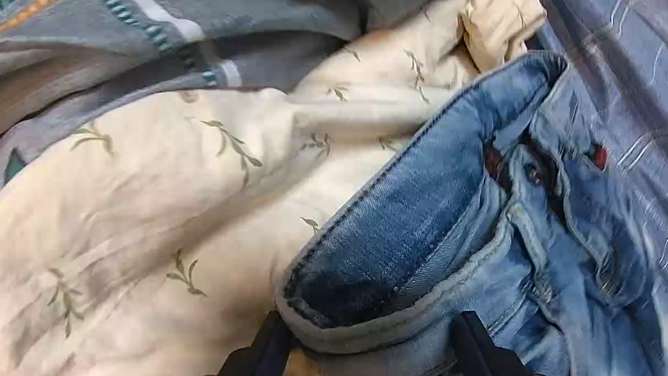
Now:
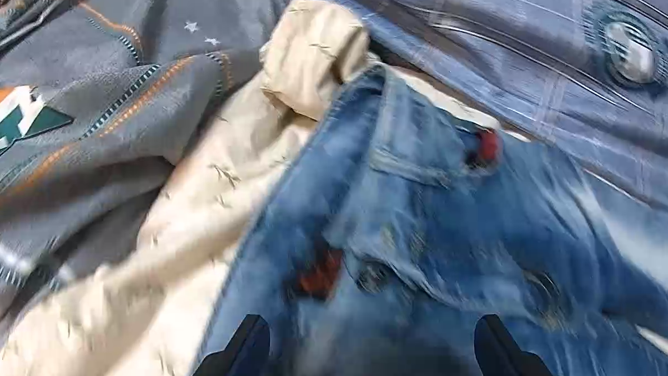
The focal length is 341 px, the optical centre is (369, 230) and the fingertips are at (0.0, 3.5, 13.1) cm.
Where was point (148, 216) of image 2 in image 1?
[323, 65]
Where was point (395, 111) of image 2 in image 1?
[563, 89]
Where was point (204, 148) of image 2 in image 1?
[405, 33]
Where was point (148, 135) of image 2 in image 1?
out of view
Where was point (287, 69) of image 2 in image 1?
[491, 11]
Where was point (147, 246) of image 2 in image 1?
[328, 95]
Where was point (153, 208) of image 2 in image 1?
[332, 60]
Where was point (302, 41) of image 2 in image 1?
out of view
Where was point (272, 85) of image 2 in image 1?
[474, 16]
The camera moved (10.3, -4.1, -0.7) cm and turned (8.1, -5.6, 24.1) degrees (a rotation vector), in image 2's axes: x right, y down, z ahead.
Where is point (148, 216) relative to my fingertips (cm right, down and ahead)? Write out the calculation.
Match in image 1: (323, 65)
Lens distortion: too large to triangulate
Depth by eye ≈ 17.5 cm
Right of the camera ≈ -13.4 cm
Down from the camera ≈ -0.8 cm
From the fingertips = (right, down, depth) - fingertips = (-13.4, -0.8, 17.5) - (0.0, 3.5, 13.1) = (-13.4, -4.3, 4.4) cm
Is that point where the fingertips would close? no
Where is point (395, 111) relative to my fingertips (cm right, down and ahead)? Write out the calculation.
Match in image 1: (563, 89)
Lens distortion: too large to triangulate
Depth by eye ≈ 25.0 cm
Right of the camera ≈ 2.0 cm
Down from the camera ≈ -9.1 cm
From the fingertips = (right, down, depth) - fingertips = (2.0, -9.1, 25.0) - (0.0, 3.5, 13.1) = (2.0, -12.6, 11.9) cm
Is that point where the fingertips would close? no
